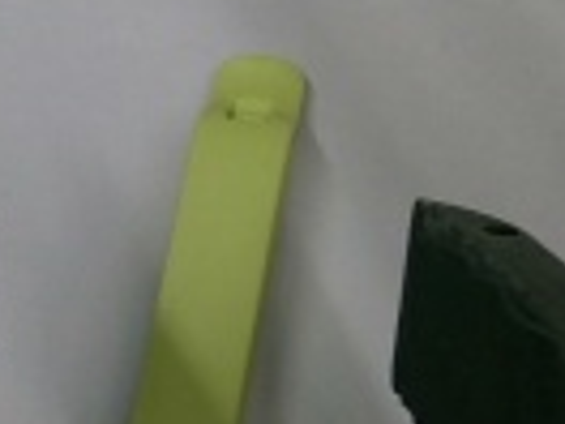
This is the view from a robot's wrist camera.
Give me the range from the camera to the flat lime-green plastic strip near (x=216, y=306).

0.128 m

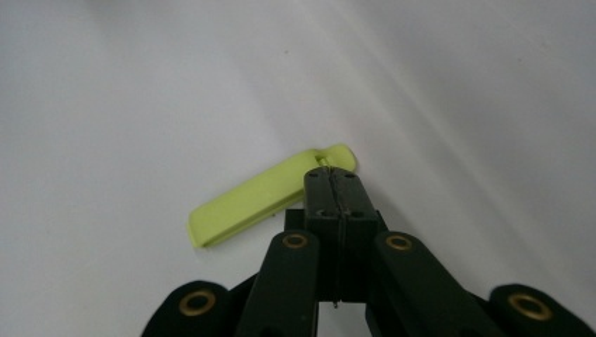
Give me the range from the camera to the bar near (x=260, y=195).

0.108 m

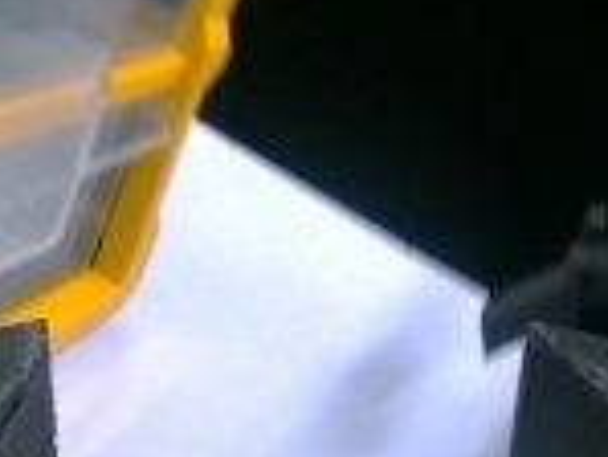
Give me the range from the camera to point (x=201, y=87).

0.313 m

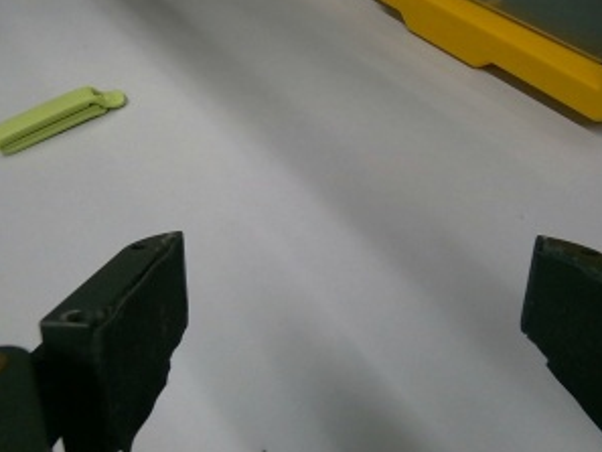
Give me the range from the camera to point (x=402, y=345).

0.156 m

